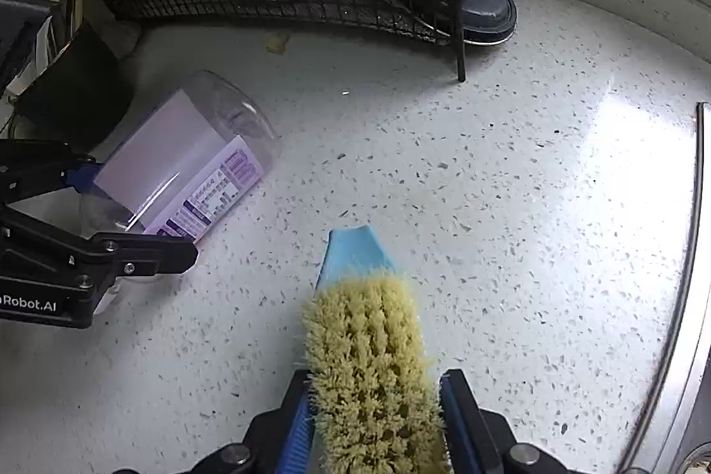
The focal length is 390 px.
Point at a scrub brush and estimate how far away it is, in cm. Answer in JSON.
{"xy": [375, 391], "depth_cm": 10.2}
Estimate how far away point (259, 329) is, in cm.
19.0
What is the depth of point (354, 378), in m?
0.104
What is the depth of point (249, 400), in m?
0.179
